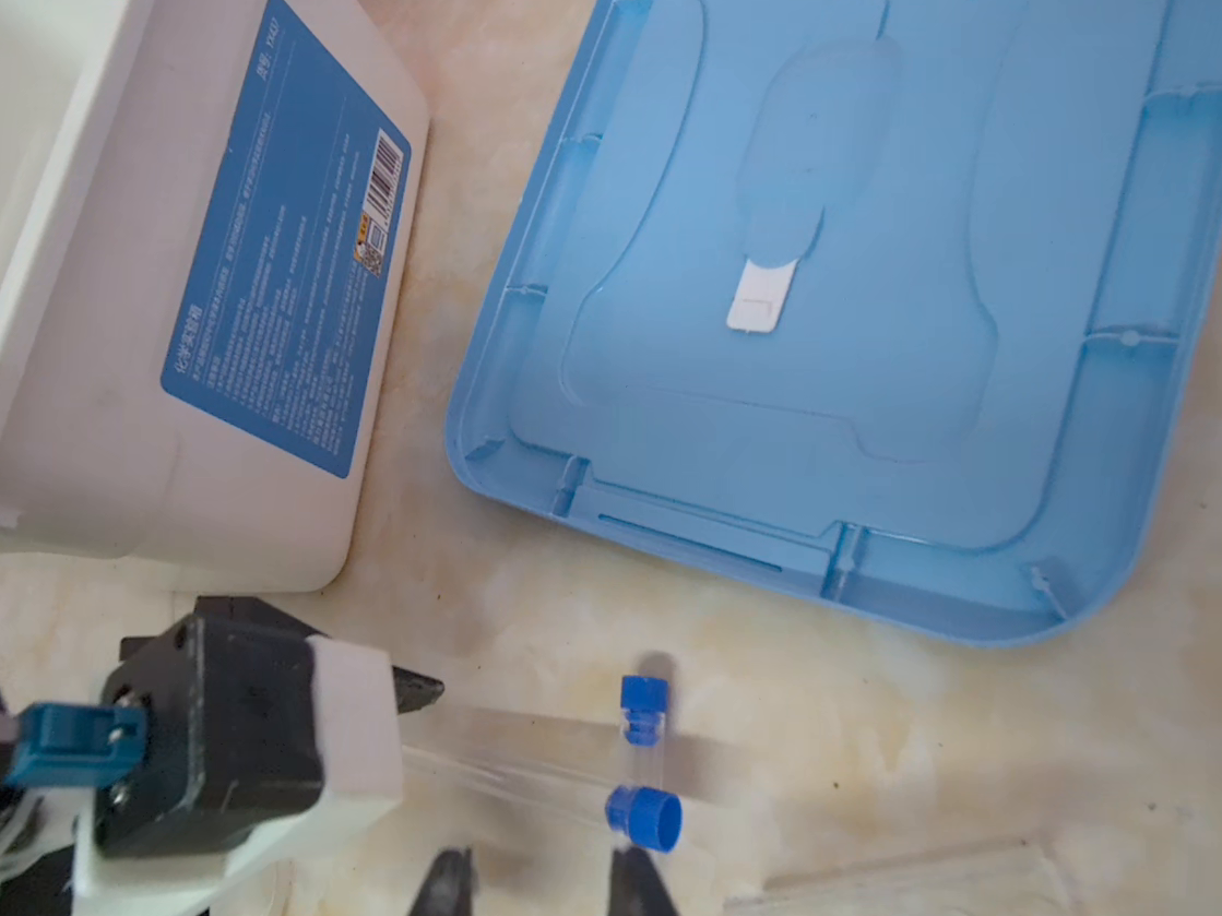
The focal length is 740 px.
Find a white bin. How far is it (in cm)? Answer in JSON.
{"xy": [57, 383], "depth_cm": 22.8}
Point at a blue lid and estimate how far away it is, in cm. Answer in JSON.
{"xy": [829, 361], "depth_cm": 25.0}
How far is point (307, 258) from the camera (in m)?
0.330
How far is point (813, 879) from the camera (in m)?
0.211
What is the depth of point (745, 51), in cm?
31.1
